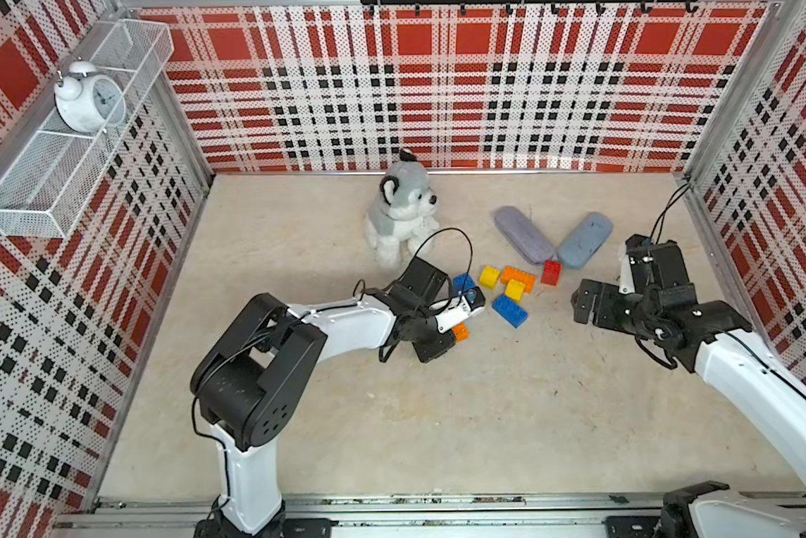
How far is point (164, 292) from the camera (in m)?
1.09
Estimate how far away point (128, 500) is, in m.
0.81
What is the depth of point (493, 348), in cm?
95.5
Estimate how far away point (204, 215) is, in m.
1.18
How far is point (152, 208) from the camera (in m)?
1.06
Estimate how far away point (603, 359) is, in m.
0.94
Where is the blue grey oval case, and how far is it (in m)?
(593, 229), 1.090 m
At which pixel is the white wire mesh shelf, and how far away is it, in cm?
(45, 192), 69.5 cm
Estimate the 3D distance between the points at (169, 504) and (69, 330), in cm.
31.5
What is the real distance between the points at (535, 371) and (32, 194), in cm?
81.9
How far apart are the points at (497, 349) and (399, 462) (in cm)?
26.3
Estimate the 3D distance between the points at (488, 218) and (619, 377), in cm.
42.3
